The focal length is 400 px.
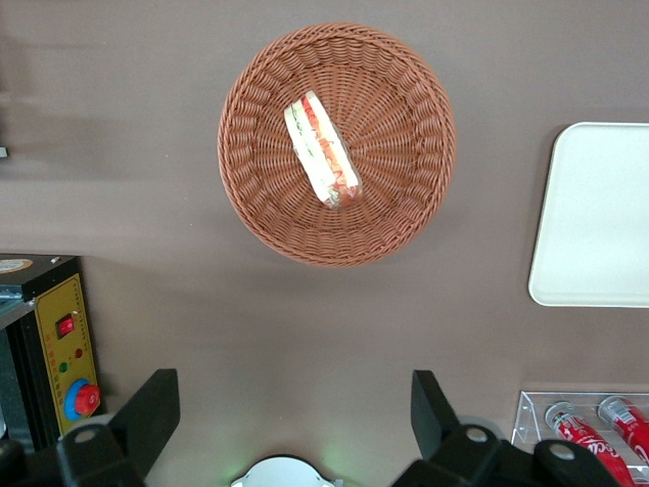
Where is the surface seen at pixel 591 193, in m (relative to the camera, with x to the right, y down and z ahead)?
(0.377, -0.070, 0.555)

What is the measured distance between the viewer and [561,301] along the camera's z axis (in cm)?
60.1

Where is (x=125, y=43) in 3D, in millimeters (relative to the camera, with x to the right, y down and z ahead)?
(-255, -256, 510)

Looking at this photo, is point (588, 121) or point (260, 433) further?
point (260, 433)

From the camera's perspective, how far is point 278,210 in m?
0.552

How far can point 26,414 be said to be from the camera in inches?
19.81

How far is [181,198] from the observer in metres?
0.566

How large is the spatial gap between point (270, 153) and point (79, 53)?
274 millimetres

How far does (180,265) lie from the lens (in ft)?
1.953

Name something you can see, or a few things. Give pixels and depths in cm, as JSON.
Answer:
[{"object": "black control box", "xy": [60, 346], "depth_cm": 54.4}, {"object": "basket", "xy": [263, 202], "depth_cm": 54.1}]

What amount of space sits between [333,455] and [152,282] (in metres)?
0.430

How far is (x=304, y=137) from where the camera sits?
46.5 centimetres

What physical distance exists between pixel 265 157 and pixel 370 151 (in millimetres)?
141

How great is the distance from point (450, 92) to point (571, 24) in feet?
0.543

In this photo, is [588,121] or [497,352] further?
[497,352]

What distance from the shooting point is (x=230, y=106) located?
472 mm

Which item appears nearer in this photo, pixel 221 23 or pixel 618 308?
pixel 221 23

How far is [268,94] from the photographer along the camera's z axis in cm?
50.4
